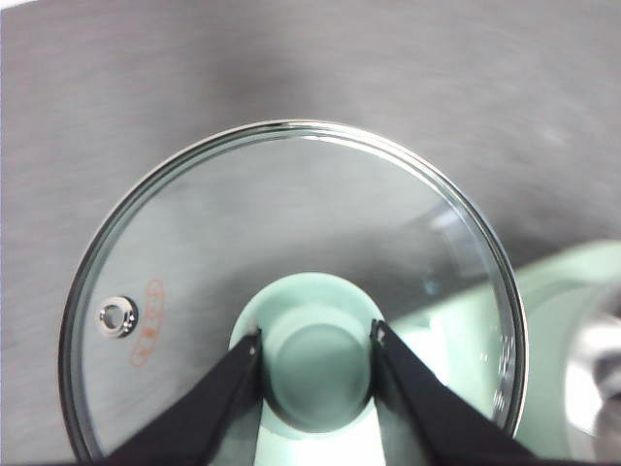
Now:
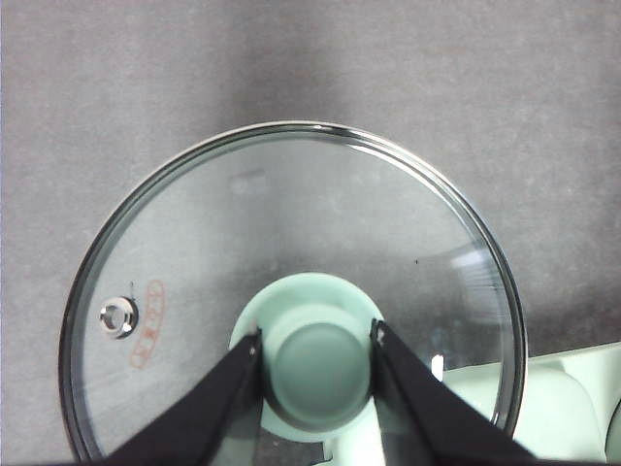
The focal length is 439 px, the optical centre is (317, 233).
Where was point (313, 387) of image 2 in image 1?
moved
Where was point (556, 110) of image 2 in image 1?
[407, 66]
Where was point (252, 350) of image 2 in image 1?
on the gripper
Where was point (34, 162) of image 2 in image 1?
out of view
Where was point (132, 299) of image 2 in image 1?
moved
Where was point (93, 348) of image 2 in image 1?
moved
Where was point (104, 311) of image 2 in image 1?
moved
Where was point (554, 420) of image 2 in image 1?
hidden
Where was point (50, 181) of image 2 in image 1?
out of view
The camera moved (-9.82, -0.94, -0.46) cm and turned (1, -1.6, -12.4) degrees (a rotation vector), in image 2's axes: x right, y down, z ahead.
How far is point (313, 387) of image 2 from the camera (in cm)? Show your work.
In image 1: it moved, so can't triangulate
Estimated depth ≈ 10.1 cm
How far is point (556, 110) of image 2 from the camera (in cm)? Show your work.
In image 1: (407, 66)
Lens distortion: small
Corrected for the turn = (407, 66) rotated by (-1, 1.6, 12.4) degrees = (452, 98)
Disparity in x = 452 - 556 = -104 px
Pixels from centre = 452 - 317 = 135 px
Depth = (focal length × move right - pixels from centre × move ahead) / disparity = (439 × (-9.82) - 135 × (-0.46)) / (-104) = (-4310.98 - (-62.1)) / (-104) = -4248.88 / (-104) = 40.9 cm
